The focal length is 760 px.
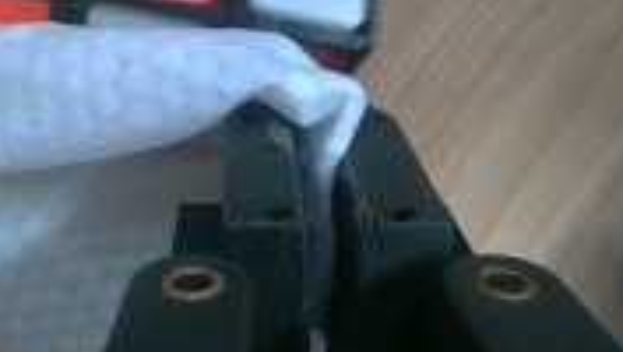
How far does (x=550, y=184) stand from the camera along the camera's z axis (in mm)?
163

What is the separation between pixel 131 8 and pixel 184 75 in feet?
0.039

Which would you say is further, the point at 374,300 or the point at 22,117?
the point at 22,117

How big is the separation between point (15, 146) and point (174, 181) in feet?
0.074

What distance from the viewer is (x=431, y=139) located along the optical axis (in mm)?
158

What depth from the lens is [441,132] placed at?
0.159 meters

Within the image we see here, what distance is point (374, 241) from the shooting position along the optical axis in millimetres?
75

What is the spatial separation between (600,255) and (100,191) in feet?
0.345

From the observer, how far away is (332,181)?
0.088 metres

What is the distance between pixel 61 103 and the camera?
9.6 centimetres

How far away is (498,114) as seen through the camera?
0.165 meters

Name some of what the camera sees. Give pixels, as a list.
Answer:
- white wipe (15,174)

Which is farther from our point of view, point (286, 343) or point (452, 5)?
point (452, 5)

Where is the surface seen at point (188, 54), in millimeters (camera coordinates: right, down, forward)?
(-14, -14, 85)

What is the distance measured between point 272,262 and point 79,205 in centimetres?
4.1

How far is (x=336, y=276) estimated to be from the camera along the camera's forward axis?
8.6cm

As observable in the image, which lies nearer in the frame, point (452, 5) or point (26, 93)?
point (26, 93)

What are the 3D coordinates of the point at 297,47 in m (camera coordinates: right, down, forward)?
(-0.002, -0.015, 0.088)
